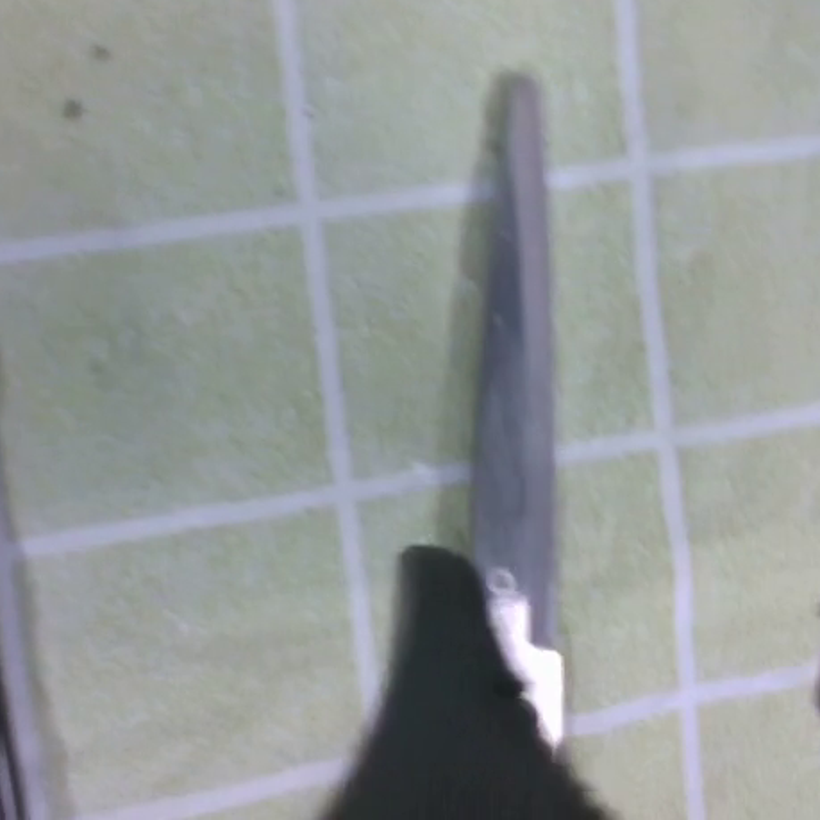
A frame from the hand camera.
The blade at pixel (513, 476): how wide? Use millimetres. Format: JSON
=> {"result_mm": 10}
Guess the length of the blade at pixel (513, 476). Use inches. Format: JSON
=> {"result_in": 2.9}
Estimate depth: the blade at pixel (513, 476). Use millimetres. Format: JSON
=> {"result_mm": 160}
